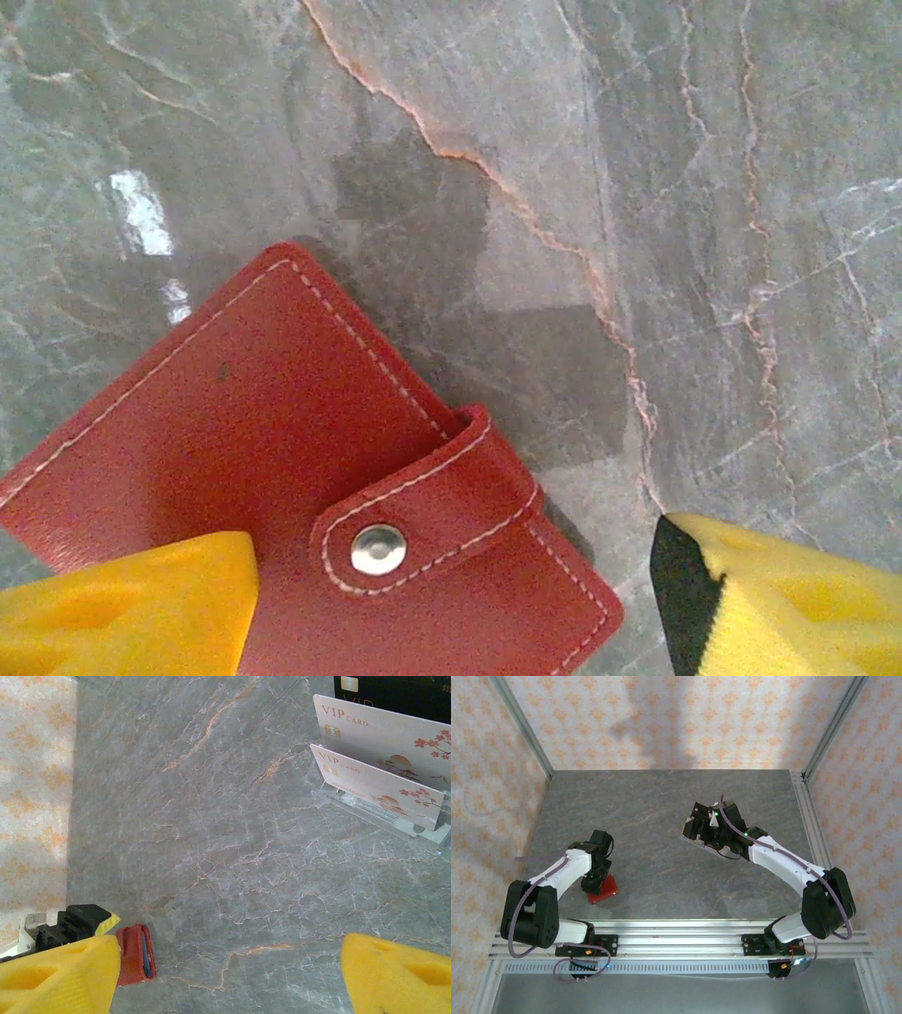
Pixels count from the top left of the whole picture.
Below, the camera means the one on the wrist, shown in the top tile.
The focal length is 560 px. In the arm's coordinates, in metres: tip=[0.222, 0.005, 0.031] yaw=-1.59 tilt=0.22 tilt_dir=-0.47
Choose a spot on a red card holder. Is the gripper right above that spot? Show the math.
Red card holder: at (283, 466)
Where the gripper would land: (448, 525)
Gap right in the picture ≈ -0.029 m
Gap up in the picture ≈ 0.010 m
Picture right, in the arm's axes = (cos(yaw), sin(yaw)) = (cos(-1.59), sin(-1.59)) = (-0.019, -1.000)
Picture up, in the arm's axes = (-sin(yaw), cos(yaw)) = (1.000, -0.019)
Move = gap right · picture right + gap up · picture up = -0.029 · (-0.019, -1.000) + 0.010 · (1.000, -0.019) = (0.011, 0.029) m
Goal = tip + move = (0.222, 0.005) + (0.011, 0.029) = (0.233, 0.034) m
Length of the move = √(0.011² + 0.029²) = 0.031 m
Lined up (within 0.02 m)? 0.031 ≥ 0.02, so no
